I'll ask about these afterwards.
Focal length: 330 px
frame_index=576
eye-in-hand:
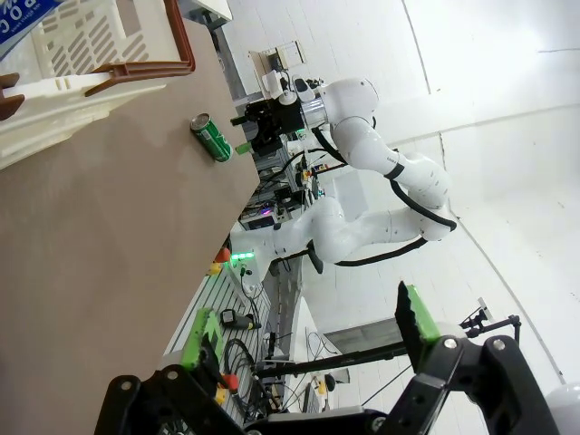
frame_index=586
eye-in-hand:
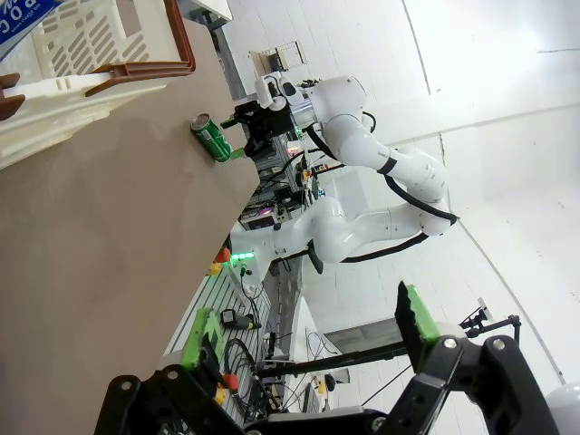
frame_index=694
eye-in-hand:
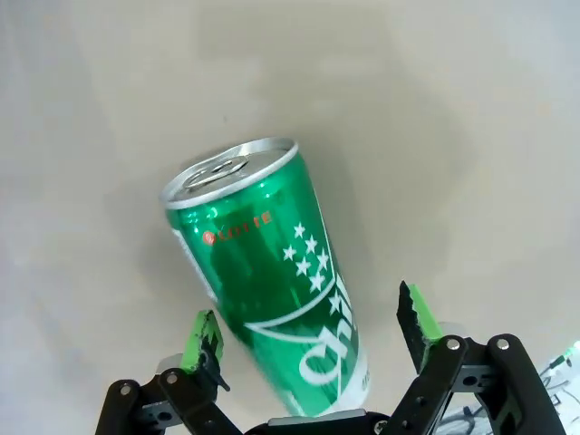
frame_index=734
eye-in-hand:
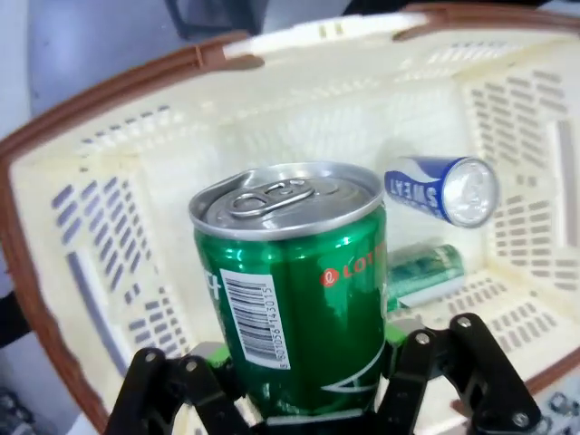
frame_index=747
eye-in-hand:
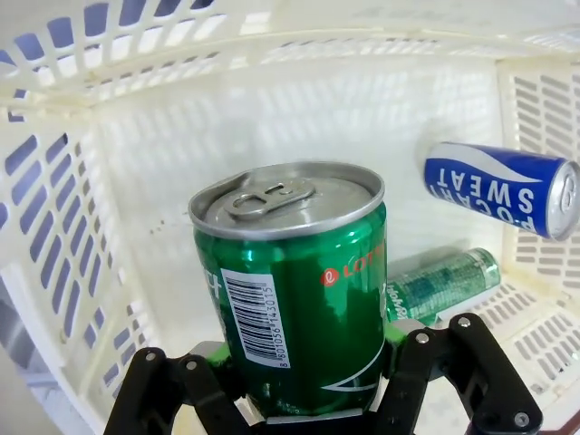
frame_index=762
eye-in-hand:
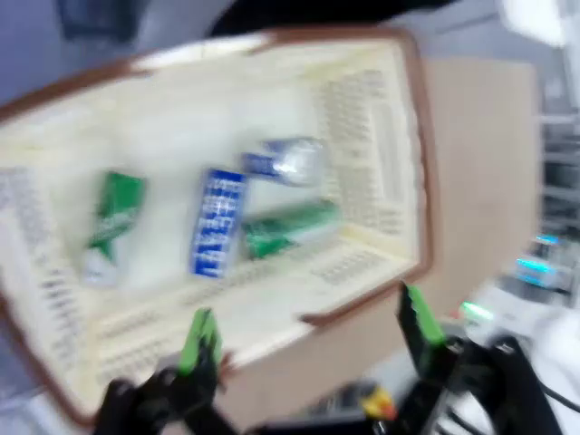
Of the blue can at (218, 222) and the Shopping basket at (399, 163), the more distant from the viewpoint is the blue can.
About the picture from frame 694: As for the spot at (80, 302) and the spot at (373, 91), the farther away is the spot at (80, 302).
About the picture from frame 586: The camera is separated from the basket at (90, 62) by 29.8 cm.
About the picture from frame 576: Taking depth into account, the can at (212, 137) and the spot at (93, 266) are 46.2 cm apart.
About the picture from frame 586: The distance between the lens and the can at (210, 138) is 73.7 cm.
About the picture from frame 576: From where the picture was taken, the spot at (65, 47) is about 28.9 cm away.
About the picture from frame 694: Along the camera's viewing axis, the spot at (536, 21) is 11.0 cm out.
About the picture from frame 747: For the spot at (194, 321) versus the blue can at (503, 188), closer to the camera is the blue can at (503, 188).
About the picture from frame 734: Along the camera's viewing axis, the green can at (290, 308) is 8.6 cm out.
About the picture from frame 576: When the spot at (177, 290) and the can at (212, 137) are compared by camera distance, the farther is the can at (212, 137).
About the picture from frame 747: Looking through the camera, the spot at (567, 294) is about 23.2 cm away.
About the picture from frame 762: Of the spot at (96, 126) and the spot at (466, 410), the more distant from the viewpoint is the spot at (466, 410).
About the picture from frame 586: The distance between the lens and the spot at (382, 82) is 397.9 cm.
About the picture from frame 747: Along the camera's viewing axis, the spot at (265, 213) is 9.0 cm out.
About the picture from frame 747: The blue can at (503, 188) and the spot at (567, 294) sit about 17.1 cm from each other.
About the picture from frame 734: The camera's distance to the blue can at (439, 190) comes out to 21.5 cm.
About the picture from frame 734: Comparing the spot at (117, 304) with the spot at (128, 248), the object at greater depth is the spot at (128, 248).
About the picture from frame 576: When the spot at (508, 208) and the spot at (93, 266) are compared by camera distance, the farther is the spot at (508, 208).
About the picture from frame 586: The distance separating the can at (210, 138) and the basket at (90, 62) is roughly 44.2 cm.
